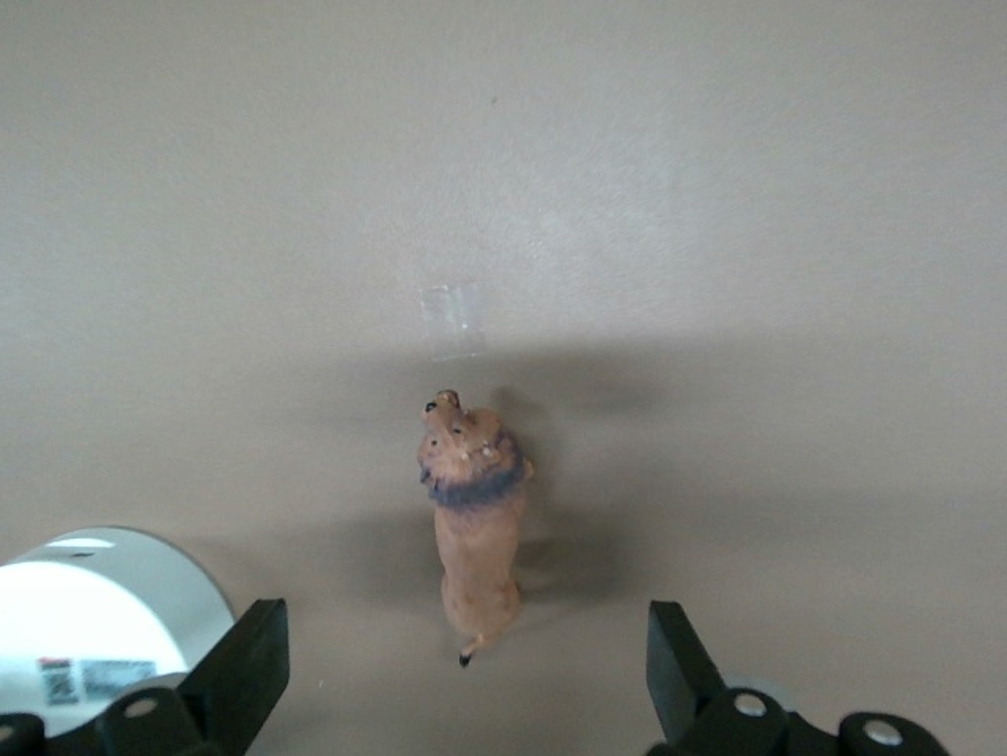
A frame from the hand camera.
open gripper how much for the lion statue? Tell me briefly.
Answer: Something like 3.2 centimetres.
